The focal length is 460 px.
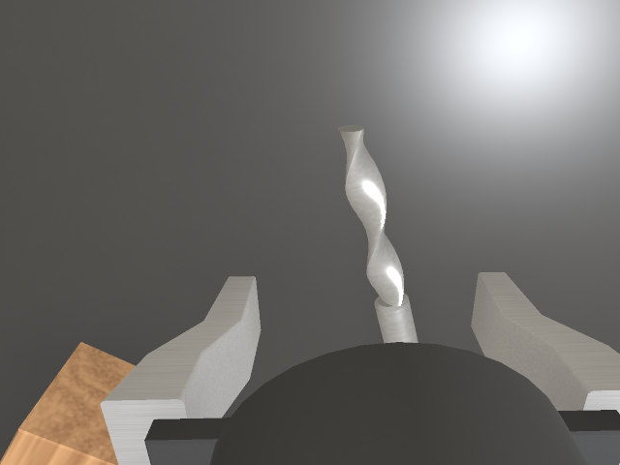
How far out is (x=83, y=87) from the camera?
12.8cm

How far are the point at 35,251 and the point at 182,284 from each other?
46 mm

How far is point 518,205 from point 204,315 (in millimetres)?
111

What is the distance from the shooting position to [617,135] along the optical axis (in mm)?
131

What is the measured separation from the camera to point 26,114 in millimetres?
132

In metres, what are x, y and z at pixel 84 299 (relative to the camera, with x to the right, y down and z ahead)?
(-0.075, 0.023, 0.158)

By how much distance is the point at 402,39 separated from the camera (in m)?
0.12

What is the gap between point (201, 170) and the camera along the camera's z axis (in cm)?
13.8

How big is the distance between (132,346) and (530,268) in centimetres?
14.2

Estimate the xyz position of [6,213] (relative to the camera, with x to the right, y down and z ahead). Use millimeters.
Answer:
(-92, -6, 145)

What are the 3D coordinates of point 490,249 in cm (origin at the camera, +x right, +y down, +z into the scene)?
(6.0, 0.6, 14.8)

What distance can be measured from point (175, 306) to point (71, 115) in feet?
0.22

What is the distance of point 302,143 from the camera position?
5.27 inches

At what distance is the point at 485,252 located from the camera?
14.8 centimetres

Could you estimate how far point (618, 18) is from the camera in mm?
118

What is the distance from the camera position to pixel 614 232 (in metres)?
0.14
